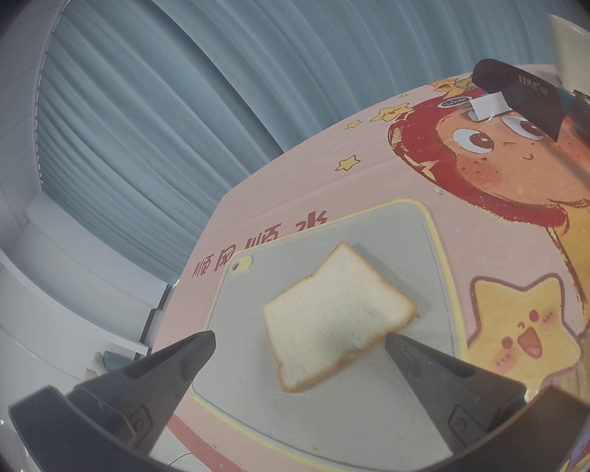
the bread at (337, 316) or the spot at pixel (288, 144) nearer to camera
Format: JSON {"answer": "bread at (337, 316)"}
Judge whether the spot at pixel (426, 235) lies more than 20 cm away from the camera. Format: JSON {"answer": false}
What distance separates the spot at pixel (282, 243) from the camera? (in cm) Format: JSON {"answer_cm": 21.4}
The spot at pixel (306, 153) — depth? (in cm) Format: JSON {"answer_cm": 36.9}
